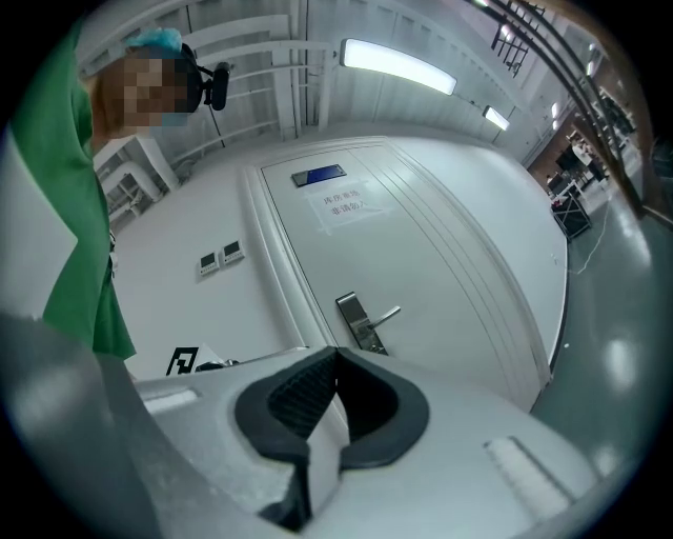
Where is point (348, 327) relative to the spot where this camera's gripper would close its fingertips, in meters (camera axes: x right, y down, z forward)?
(0.038, 0.138, 0.377)

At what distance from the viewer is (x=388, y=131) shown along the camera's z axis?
3.905 ft

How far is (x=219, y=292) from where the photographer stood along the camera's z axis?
486mm

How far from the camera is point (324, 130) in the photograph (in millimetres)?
999

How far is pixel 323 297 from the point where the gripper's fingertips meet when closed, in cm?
41.7

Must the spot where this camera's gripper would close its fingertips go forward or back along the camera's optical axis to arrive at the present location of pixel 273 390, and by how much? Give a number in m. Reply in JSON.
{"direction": "back", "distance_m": 0.051}

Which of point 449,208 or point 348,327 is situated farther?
point 449,208

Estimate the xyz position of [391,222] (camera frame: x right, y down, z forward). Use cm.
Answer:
(23.6, -20.2, 67.6)

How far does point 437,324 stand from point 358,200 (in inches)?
24.65

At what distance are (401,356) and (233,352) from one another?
1.747ft

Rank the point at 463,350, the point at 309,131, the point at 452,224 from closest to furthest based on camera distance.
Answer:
the point at 463,350 < the point at 452,224 < the point at 309,131

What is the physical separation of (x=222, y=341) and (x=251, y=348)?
0.110 m

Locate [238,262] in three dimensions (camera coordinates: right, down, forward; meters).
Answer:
(-0.378, -0.019, 0.538)

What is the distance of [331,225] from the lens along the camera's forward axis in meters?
0.641

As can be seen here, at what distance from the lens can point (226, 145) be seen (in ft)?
3.034

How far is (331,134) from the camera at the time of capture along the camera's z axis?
1.038 m

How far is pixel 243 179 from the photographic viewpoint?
74.1 centimetres

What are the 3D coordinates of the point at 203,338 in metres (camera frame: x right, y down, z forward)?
(-0.459, 0.240, 0.415)

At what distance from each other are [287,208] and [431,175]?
3.057 ft

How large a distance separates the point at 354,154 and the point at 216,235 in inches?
36.61

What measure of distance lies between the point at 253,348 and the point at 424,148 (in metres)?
1.767

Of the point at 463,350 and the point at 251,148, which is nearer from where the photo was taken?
the point at 463,350

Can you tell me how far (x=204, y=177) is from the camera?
0.757 m

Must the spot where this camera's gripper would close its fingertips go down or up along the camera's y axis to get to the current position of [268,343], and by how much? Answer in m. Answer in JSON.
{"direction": "down", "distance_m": 0.180}

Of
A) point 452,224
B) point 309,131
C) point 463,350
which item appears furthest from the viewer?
point 309,131

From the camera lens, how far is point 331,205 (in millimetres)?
688
